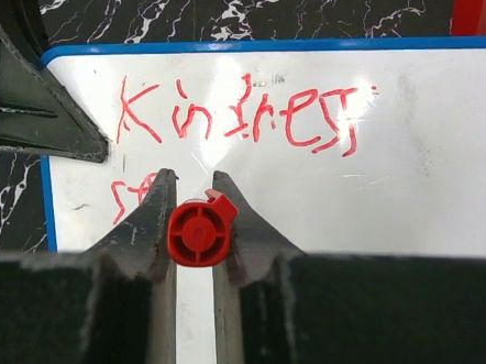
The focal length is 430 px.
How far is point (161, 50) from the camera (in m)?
0.24
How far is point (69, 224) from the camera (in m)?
0.27
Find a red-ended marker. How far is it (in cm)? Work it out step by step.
Location: (200, 223)
Endpoints: (169, 221), (230, 235)
Apparent size = √((230 - 169)² + (235 - 221)²) = 63 px
Actual size ≈ 1.3 cm
Depth = focal length × actual size / apparent size = 430 × 1.3 / 63 = 8.9 cm
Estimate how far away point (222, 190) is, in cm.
12.1
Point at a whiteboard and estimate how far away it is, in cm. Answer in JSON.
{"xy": [402, 145], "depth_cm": 21.7}
